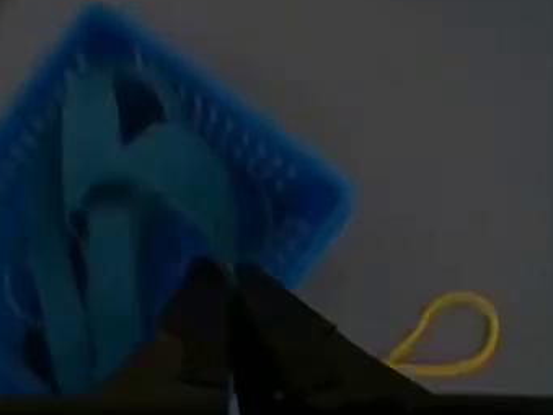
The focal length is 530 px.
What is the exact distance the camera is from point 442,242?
24.0 cm

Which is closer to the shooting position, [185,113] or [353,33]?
[185,113]

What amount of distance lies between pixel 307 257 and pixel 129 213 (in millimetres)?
65

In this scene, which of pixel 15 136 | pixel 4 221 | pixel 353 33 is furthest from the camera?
pixel 353 33

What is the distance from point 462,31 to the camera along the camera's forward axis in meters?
0.239

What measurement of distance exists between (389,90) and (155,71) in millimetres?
106

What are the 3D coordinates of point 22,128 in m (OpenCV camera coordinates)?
(-0.092, -0.029, 0.178)

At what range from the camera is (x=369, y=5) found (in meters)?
0.236

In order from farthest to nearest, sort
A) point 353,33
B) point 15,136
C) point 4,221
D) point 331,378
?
point 353,33
point 4,221
point 15,136
point 331,378

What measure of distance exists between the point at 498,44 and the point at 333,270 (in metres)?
0.118

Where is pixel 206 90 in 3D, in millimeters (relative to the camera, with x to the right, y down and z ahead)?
(-24, -39, 175)

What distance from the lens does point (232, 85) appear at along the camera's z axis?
23.1 cm

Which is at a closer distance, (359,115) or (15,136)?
(15,136)

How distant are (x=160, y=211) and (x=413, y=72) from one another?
0.408 ft

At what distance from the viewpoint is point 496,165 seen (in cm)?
24.1

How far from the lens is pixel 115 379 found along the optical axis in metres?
0.059

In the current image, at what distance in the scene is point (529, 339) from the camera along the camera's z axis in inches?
9.57

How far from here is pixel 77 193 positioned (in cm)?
18.3

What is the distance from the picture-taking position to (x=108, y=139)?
18.1cm

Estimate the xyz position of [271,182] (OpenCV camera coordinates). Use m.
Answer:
(-0.003, -0.009, 0.199)

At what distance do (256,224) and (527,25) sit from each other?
14.3cm

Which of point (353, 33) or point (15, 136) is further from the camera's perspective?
point (353, 33)

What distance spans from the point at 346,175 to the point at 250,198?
0.048 meters
